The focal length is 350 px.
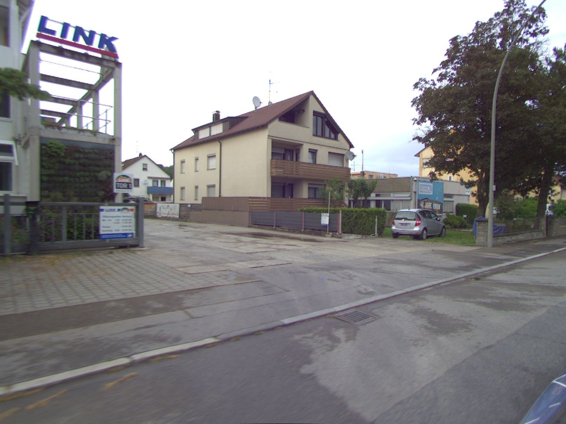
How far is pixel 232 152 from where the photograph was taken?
28.3 m

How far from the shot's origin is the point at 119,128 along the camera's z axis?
12814 millimetres

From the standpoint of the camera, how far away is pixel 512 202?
41399 mm

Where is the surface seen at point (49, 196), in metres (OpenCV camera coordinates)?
(-7.64, -0.49, 11.45)

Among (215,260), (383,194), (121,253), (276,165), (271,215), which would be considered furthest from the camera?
(383,194)

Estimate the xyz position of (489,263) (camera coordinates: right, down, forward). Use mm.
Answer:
(5994, 1444, 10216)

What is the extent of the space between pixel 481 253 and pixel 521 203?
117 feet

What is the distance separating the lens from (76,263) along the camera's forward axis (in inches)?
335

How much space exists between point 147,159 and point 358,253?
5166 centimetres

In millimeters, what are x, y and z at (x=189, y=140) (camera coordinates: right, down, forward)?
(-9428, -7016, 35478)

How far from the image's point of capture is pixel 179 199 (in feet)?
118

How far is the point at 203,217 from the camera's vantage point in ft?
92.8

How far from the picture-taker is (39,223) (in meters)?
11.3

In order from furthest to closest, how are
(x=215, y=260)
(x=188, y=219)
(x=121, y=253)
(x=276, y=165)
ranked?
(x=188, y=219) > (x=276, y=165) > (x=121, y=253) > (x=215, y=260)

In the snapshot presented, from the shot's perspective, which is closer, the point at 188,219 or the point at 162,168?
the point at 188,219

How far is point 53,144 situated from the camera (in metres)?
11.3

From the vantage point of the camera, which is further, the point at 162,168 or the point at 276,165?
the point at 162,168

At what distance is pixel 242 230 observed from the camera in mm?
21269

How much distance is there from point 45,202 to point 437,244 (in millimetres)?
14440

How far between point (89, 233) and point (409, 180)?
27131 mm

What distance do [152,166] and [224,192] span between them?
107 feet

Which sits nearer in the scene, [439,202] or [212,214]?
[212,214]

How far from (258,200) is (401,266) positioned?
50.1 ft
